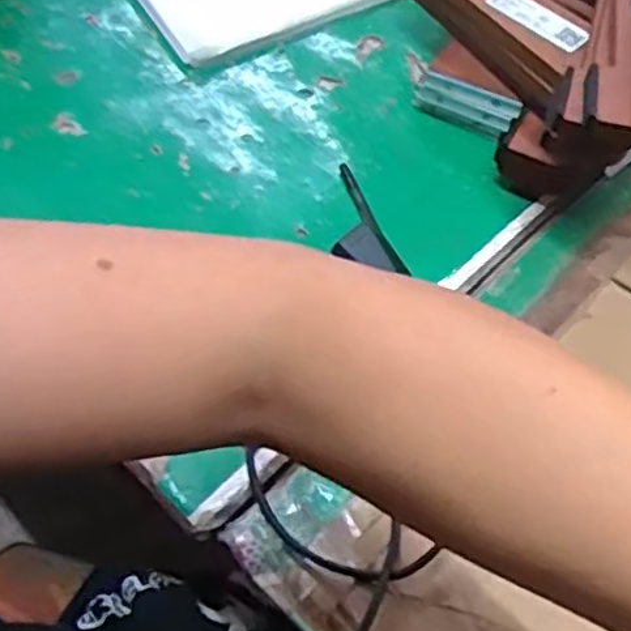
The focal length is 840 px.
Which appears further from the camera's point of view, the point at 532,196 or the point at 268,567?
the point at 532,196

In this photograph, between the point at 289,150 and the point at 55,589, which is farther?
the point at 289,150

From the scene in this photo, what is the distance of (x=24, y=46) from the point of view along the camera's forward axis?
2.267ft

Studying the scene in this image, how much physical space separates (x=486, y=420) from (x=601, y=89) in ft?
1.10

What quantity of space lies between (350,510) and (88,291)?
0.27 metres

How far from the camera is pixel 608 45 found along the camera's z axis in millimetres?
527

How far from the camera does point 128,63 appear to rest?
2.252 feet

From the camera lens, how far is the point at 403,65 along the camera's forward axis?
2.275 ft

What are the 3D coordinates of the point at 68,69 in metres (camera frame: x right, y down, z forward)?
(-0.201, -0.201, 0.681)

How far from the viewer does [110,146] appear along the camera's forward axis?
25.23 inches

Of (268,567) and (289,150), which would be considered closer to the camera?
(268,567)

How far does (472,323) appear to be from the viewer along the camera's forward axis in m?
0.25

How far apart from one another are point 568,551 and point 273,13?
30.46 inches

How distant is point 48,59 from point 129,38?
0.07 m

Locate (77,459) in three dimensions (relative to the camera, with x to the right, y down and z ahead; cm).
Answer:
(-7.2, 4.3, 26.2)

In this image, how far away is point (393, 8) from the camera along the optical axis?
2.413ft

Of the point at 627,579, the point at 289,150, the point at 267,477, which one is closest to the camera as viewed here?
the point at 627,579

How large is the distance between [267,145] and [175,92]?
0.08m

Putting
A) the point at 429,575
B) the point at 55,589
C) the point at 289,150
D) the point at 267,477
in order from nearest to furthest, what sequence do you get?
the point at 429,575
the point at 267,477
the point at 55,589
the point at 289,150

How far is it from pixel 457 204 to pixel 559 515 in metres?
0.42

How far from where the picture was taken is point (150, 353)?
0.813 ft

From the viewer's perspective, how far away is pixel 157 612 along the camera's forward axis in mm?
561

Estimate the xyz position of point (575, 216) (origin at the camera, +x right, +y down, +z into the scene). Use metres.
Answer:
(0.193, -0.074, 0.609)
